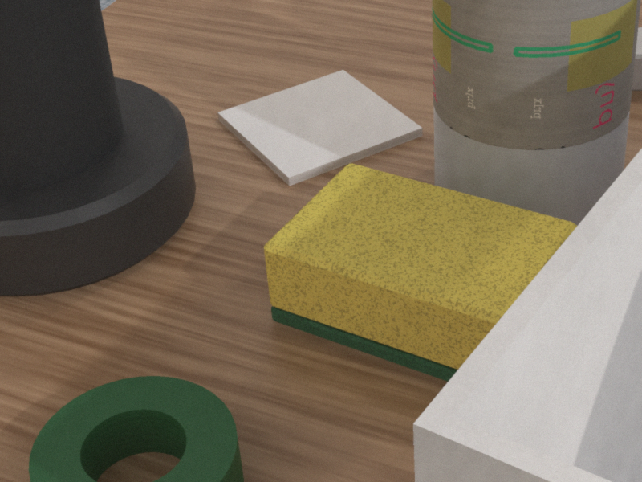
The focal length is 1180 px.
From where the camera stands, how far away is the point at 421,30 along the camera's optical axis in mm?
606

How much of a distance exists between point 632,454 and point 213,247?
189mm

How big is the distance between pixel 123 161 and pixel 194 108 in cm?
10.7

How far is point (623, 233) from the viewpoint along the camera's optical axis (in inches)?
10.69

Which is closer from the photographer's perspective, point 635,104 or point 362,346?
point 362,346

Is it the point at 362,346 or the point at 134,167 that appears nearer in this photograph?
the point at 362,346

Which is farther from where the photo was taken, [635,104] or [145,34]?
[145,34]

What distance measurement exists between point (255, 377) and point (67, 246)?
89 millimetres

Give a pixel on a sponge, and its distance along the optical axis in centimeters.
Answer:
(405, 267), 39.1 centimeters

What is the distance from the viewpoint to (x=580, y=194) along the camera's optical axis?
44.8 centimetres

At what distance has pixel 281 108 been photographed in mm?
542

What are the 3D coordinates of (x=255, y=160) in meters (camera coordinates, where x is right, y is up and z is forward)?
(-0.029, 0.035, 0.516)

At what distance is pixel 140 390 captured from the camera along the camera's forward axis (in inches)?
14.72

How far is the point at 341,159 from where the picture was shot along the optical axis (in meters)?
0.51

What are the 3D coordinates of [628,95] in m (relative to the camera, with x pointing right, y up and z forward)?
(0.115, 0.054, 0.443)

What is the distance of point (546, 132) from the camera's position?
0.43 meters

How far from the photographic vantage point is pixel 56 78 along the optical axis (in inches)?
16.77

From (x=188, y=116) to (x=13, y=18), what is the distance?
152 millimetres
